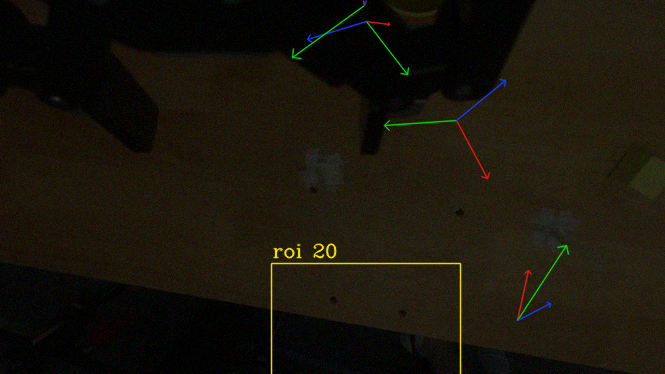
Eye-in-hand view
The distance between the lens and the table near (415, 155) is 0.40 m.
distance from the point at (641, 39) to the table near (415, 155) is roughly 0.24 m
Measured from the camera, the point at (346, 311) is 0.44 m away.
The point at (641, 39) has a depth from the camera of 0.37 m.
